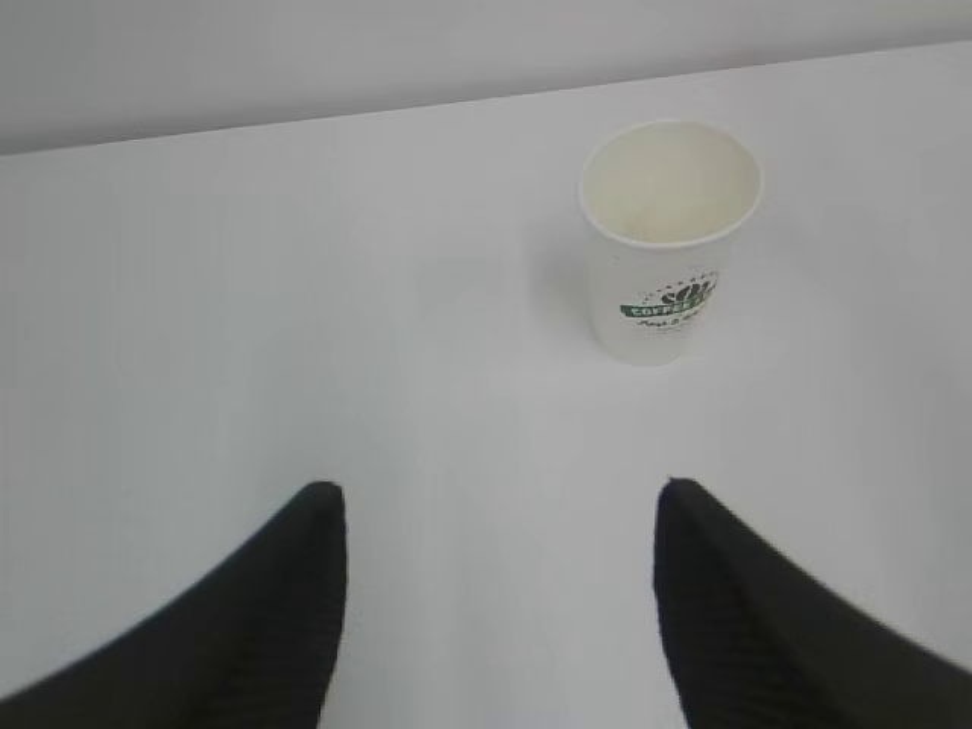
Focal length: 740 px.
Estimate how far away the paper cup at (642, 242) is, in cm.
38.9
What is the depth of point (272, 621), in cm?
8.4
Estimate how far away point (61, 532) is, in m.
0.393
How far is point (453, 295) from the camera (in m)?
0.467
